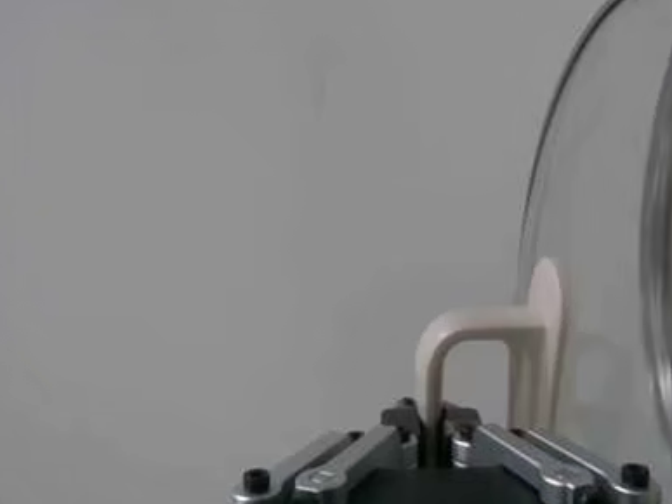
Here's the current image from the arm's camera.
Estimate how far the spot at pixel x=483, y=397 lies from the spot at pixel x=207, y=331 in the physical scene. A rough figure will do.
approx 28 cm
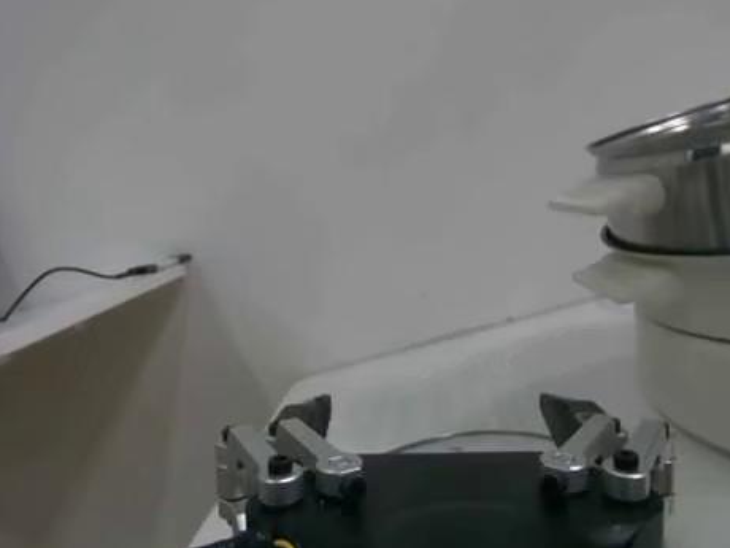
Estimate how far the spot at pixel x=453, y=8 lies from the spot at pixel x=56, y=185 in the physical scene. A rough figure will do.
approx 58 cm
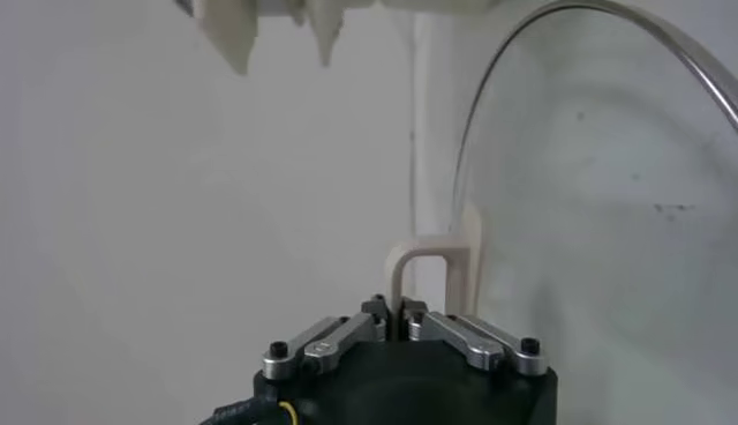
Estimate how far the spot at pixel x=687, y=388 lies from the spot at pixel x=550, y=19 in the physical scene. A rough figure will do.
approx 19 cm
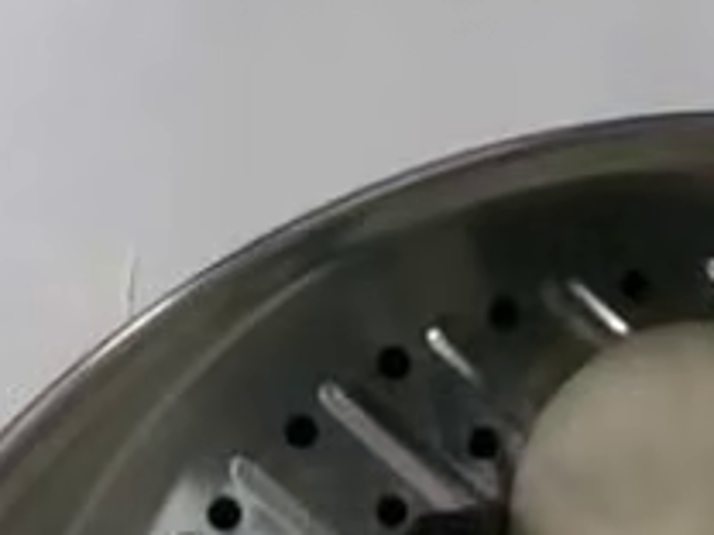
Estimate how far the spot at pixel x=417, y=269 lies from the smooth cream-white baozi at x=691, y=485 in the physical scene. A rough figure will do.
approx 7 cm
